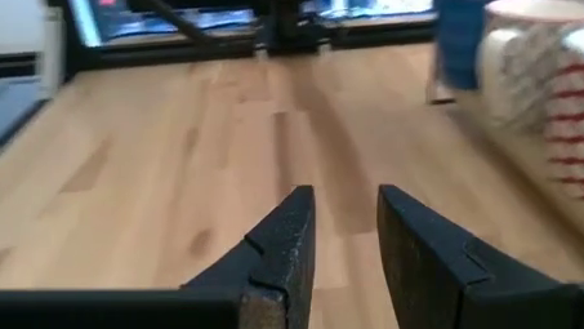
forward end effector travel left to the cream mug near (529, 19) (cm) ... 23.9
the cream mug near (529, 19) left/right of gripper ... right
